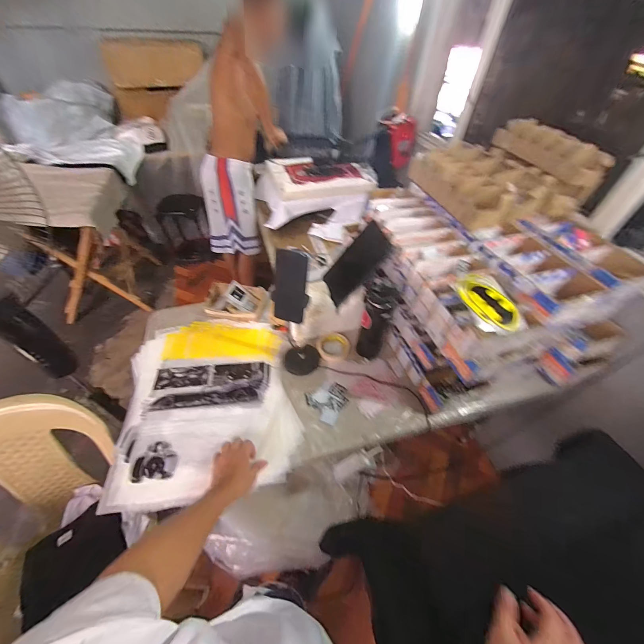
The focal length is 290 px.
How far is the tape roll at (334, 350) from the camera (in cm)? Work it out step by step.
Opposite edges: (317, 348), (350, 348)
True size ~ 10.3 cm
Size in pixels = 350 - 317 = 33 px
Depth = focal length * true size / size in pixels = 290 * 10.3 / 33 = 90.5 cm
